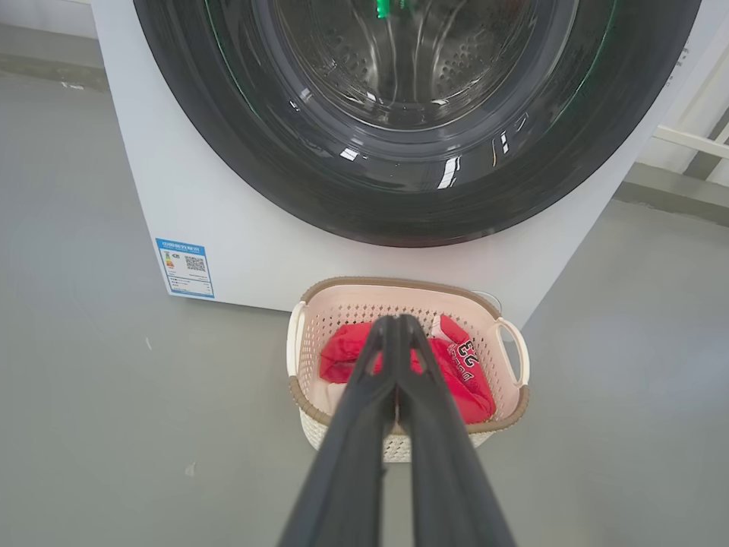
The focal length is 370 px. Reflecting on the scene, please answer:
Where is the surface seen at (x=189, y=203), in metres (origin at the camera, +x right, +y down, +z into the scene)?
(-0.218, -0.088, 0.481)

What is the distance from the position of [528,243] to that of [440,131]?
19.0 cm

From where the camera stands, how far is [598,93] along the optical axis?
0.32 metres

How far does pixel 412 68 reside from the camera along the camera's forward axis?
1.253 feet

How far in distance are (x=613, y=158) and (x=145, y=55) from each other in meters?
0.51

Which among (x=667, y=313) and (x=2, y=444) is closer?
(x=2, y=444)

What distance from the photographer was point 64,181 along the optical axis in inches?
30.33

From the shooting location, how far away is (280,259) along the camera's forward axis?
1.740ft

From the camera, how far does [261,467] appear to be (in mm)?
458

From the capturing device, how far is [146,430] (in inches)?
18.56

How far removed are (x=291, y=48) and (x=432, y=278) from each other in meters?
0.33

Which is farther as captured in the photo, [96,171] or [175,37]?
[96,171]

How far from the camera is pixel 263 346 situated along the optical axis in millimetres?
577

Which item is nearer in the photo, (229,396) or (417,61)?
(417,61)

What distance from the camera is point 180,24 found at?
31.4 cm

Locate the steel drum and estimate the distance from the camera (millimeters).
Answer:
(411, 61), 377 millimeters

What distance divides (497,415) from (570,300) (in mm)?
425

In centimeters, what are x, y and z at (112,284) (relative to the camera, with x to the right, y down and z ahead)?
(-39.5, 1.7, 61.5)
